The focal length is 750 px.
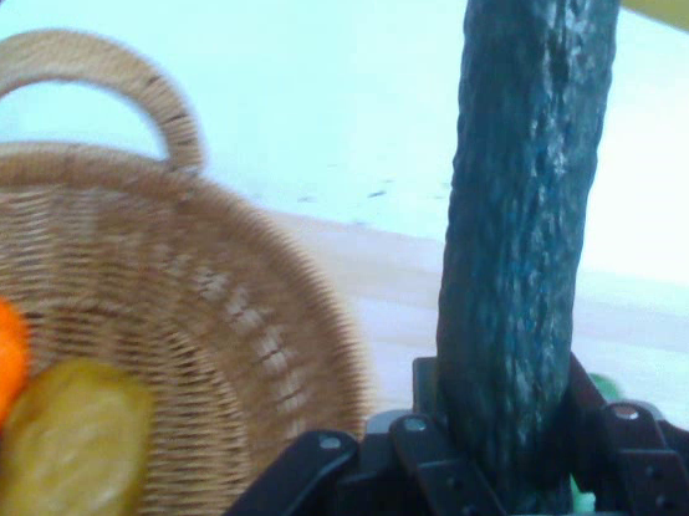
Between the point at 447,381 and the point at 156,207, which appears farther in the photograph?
the point at 156,207

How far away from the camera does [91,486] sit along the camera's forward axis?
0.940 feet

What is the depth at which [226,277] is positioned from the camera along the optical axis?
0.37 m

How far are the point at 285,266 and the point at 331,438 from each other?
0.21m

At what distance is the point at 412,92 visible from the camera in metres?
0.51

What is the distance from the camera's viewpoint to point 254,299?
361mm

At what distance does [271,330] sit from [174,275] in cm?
5.9

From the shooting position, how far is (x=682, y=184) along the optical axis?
53.2cm

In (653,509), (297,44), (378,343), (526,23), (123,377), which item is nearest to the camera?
(653,509)

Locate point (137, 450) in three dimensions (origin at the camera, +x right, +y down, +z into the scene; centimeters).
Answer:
(-8.3, 7.8, 30.6)

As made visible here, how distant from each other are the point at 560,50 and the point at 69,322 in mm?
295

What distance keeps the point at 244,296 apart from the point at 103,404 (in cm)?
8.6

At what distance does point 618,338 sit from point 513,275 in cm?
33.2

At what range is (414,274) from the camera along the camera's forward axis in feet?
1.43

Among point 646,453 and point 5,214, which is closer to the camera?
point 646,453

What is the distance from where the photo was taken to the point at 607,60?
0.14 m

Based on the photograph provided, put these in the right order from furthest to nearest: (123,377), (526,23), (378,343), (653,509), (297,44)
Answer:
(297,44), (378,343), (123,377), (526,23), (653,509)

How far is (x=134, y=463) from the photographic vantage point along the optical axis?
302mm

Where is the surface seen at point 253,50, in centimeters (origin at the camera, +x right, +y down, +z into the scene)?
(-5.9, -13.5, 49.4)

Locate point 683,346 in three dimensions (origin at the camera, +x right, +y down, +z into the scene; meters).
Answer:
(0.204, 0.053, 0.453)

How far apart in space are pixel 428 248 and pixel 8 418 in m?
0.24

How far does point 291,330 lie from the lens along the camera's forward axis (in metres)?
0.35

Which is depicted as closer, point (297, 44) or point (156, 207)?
point (156, 207)
